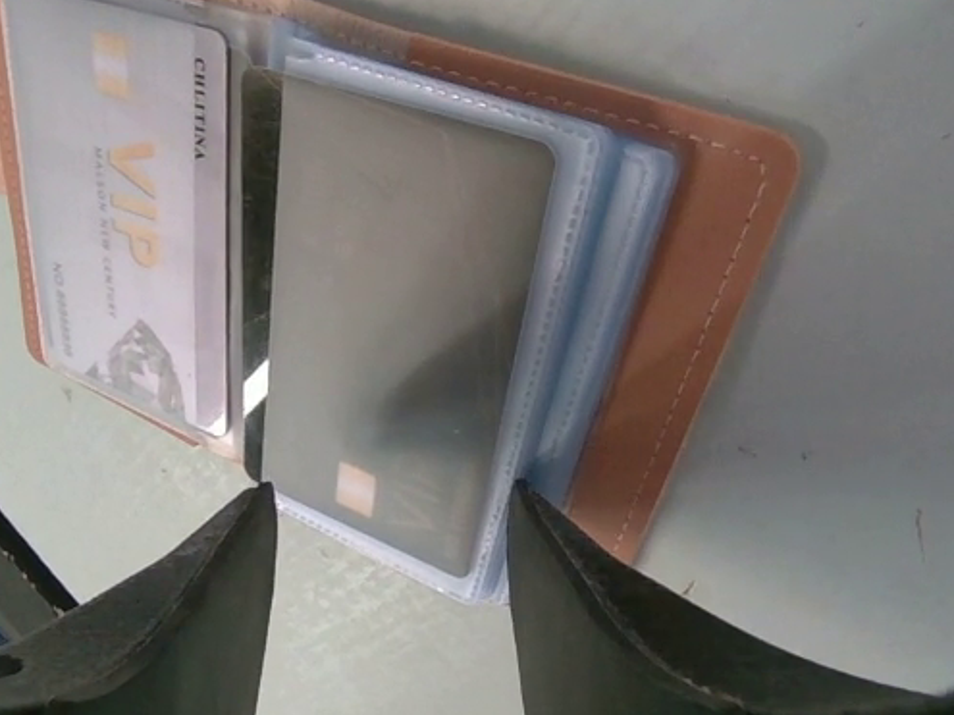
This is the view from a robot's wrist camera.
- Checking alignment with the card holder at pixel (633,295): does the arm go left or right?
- For the card holder at pixel (633,295), it's right.
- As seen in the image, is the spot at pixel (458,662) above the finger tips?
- No.
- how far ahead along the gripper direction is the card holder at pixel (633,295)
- 1.2 cm in the pointing direction.
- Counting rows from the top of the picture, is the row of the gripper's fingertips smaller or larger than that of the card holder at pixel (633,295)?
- The row number is larger for the gripper's fingertips.
